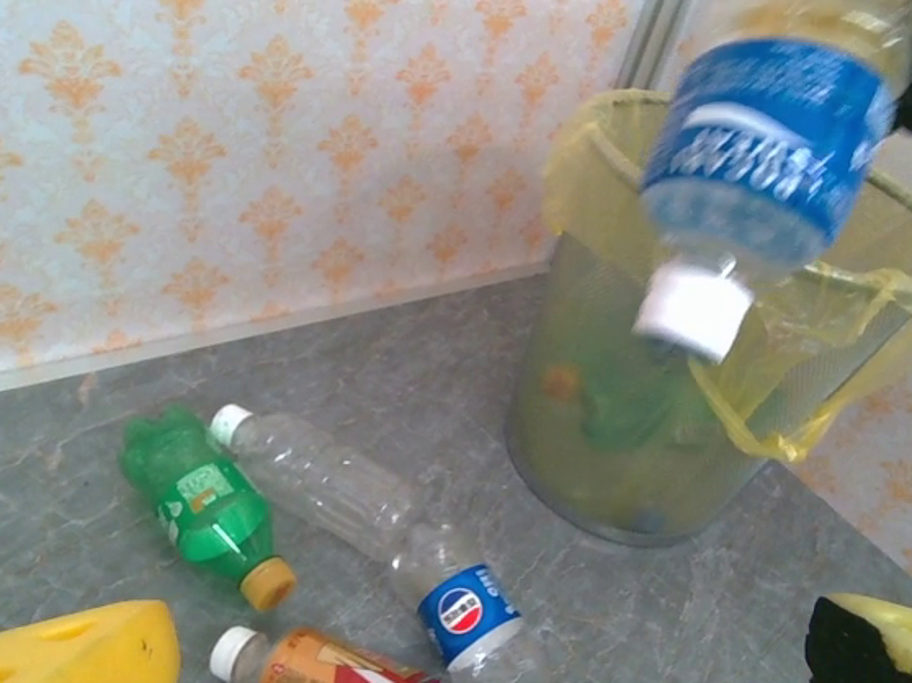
will need to grip the green bottle at 216,518, how wide is it
In mm, please. Roughly is fine. Leave out the unit.
58
So how far is the Pocari bottle at 778,121 from the blue label at 466,605? In mm, please. Roughly is fine. Leave out the unit.
312
Tell me the width of the blue label at 466,605 in the real world. In mm, please. Roughly is fine. Leave out the unit.
50
What is the distance between the camera and the Pocari bottle at 778,121? In mm, please. Roughly is fine. Leave out the unit.
178
Guess how far the blue label at 466,605 is from the lens. In mm, please. Roughly is fine. Leave out the unit.
394
What's the distance from my viewpoint to the green bottle at 216,518? In mm, please. Roughly is fine. Leave out the unit.
398
